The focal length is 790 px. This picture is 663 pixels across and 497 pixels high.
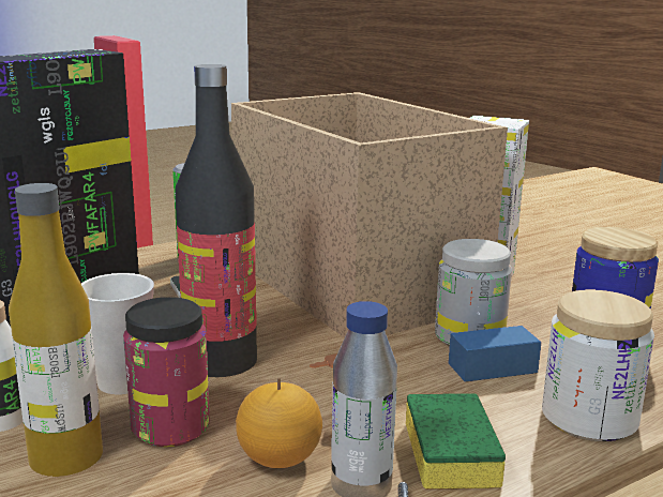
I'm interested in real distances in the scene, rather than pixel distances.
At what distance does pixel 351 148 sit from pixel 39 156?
12.19 inches

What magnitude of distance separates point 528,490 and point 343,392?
17.4 cm

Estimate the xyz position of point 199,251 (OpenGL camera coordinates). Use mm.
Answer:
(-125, -3, -748)

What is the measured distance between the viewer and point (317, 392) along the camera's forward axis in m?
0.77

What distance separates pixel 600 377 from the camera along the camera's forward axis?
67.0 centimetres

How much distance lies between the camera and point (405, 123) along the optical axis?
3.413 ft

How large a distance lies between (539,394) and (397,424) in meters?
0.15

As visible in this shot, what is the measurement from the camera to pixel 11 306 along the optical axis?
59.6cm

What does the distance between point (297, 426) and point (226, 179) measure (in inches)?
9.60

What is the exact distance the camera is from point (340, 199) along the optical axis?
84.1 centimetres

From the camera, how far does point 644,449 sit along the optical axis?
686 millimetres

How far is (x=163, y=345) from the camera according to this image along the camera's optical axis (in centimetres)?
63.9

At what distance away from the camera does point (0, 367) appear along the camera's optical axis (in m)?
0.67

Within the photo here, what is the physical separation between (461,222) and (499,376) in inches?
7.39

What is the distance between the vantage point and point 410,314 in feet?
2.95

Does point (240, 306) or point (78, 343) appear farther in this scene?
point (240, 306)

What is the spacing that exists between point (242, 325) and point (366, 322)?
0.798 feet

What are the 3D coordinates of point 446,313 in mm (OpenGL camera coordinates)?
(122, -69, -850)

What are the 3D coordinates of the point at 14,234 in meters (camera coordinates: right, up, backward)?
(-0.311, 0.014, -0.771)
